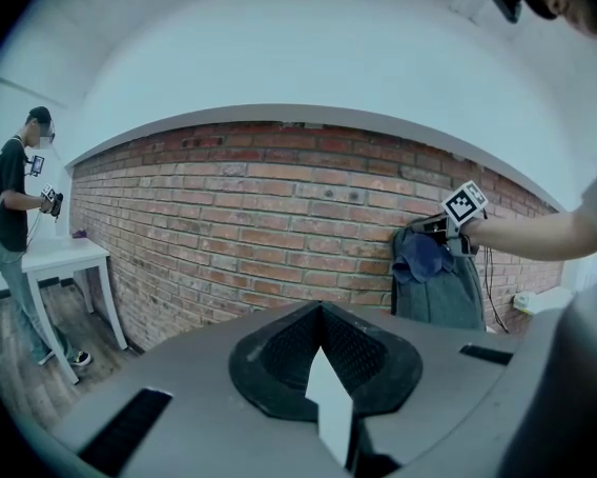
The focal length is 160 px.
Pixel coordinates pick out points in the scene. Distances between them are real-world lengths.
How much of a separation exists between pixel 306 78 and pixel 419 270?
23.89 inches

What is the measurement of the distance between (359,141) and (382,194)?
202mm

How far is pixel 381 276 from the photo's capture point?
50.7 cm

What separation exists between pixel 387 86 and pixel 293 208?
1.599 ft

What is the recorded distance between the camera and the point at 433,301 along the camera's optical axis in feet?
0.893

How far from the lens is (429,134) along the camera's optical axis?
1.083ft

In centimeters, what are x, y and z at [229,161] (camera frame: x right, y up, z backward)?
(-26.3, 28.4, -53.3)

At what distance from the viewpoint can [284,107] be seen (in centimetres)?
37.2

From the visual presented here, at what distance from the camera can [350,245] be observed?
509 mm

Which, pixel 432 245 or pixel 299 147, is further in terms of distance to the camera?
pixel 299 147

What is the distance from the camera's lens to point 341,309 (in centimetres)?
9.7

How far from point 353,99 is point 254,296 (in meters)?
0.715

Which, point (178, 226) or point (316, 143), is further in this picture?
point (178, 226)

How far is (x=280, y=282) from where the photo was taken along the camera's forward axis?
1.819 ft

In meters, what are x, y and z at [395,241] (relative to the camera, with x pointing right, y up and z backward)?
(0.280, -0.011, -0.407)

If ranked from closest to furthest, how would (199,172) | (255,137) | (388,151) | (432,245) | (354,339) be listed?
1. (354,339)
2. (432,245)
3. (388,151)
4. (255,137)
5. (199,172)

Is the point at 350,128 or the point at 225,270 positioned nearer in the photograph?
the point at 350,128

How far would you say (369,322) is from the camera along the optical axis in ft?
0.250

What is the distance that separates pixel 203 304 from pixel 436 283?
2.680ft

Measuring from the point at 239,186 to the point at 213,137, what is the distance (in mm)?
254

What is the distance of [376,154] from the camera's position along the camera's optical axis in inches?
18.11

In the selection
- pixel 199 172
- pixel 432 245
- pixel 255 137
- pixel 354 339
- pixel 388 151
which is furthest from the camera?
pixel 199 172

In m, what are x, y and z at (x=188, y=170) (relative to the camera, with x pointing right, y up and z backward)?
(-0.465, 0.276, -0.561)
